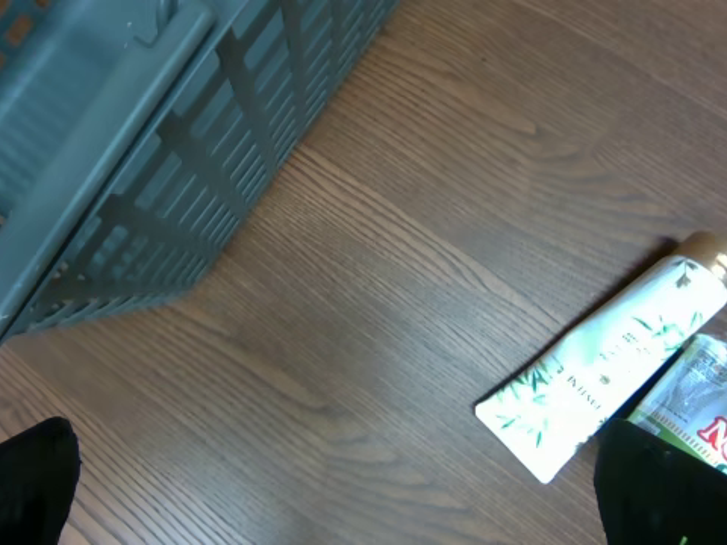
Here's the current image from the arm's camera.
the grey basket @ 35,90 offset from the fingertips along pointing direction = 14 in
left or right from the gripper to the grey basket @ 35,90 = left
